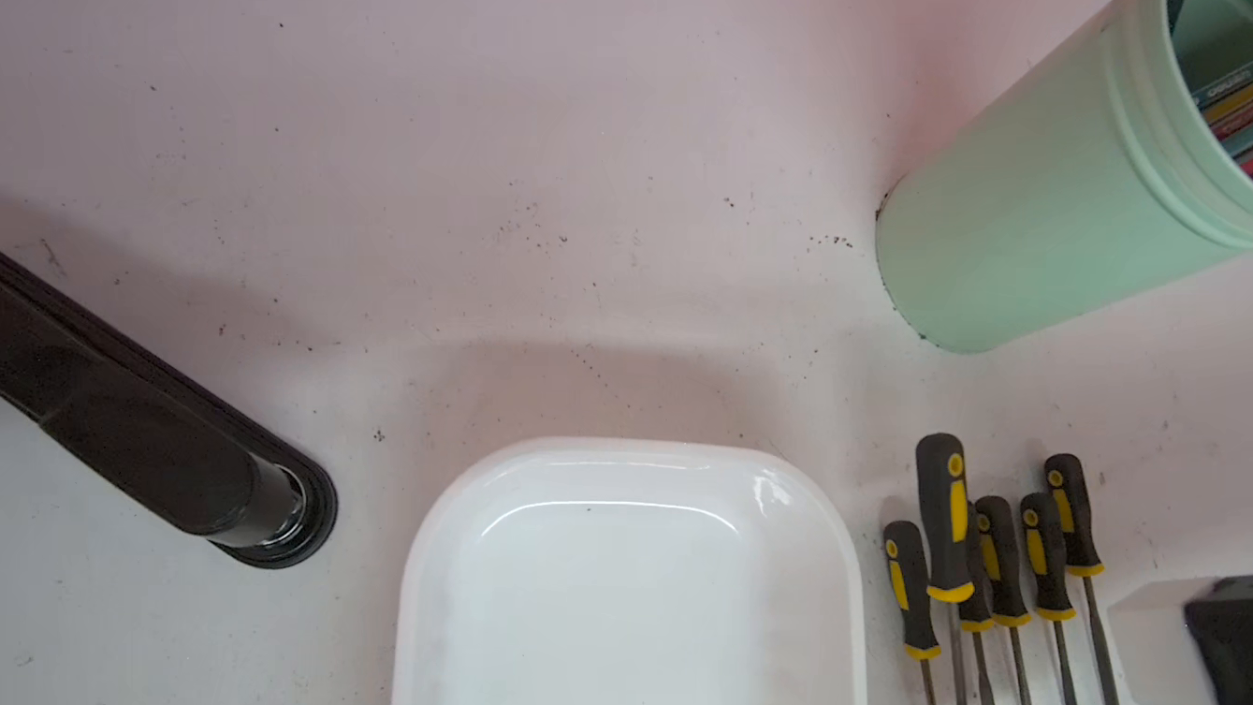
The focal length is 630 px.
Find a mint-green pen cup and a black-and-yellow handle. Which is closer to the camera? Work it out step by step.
Mint-green pen cup: pixel (1084, 196), depth ≈ 23.4 cm
Black-and-yellow handle: pixel (940, 448), depth ≈ 26.5 cm
Depths: 23.4 < 26.5
Closer: mint-green pen cup
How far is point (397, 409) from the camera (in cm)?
26.5
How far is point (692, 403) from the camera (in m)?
0.302
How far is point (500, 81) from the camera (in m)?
0.303
